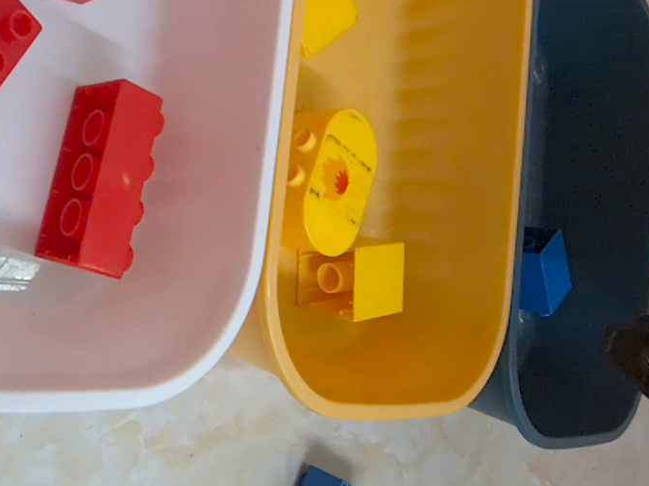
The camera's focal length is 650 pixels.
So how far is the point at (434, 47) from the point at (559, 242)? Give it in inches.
6.1 inches
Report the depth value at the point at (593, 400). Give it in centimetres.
48.0 centimetres
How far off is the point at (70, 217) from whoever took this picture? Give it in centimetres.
22.1 centimetres
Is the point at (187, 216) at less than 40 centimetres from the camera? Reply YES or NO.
YES
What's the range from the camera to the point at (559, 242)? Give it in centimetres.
47.5 centimetres
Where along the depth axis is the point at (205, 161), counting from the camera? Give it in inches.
9.4 inches
